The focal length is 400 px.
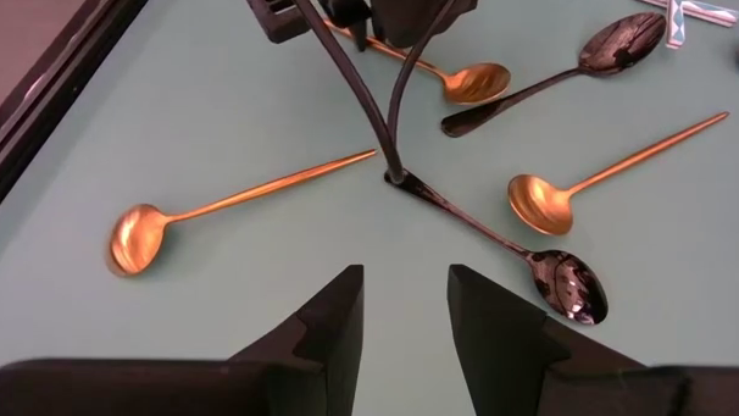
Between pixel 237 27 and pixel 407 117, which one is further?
pixel 237 27

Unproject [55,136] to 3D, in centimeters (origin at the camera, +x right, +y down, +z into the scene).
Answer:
(-25.8, -5.9, 32.0)

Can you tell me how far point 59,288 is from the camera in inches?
10.40

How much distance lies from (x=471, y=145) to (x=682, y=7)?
0.811 feet

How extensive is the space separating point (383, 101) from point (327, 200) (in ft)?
0.328

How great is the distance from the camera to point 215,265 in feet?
0.880

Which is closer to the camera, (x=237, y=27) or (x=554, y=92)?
(x=554, y=92)

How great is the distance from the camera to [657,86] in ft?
1.057

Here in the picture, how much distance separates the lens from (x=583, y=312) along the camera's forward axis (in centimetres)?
24.0

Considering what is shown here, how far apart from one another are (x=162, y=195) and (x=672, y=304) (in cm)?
35.6

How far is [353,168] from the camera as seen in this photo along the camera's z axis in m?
0.298

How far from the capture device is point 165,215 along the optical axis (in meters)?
0.268

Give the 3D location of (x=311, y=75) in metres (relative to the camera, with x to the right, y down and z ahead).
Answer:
(-0.050, -0.115, 0.341)

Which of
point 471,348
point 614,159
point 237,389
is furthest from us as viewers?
point 614,159

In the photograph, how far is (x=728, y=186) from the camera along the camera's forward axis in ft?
0.922

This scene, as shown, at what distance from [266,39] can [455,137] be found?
0.197 m

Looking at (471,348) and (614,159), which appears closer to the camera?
(471,348)

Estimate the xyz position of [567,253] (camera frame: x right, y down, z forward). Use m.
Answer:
(0.127, 0.029, 0.253)

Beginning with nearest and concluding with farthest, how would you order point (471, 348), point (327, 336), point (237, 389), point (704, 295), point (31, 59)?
1. point (237, 389)
2. point (327, 336)
3. point (471, 348)
4. point (704, 295)
5. point (31, 59)

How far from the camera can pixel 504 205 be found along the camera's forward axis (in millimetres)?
280

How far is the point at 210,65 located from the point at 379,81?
152 mm

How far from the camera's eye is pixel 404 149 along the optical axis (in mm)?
304

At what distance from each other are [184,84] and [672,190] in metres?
0.394
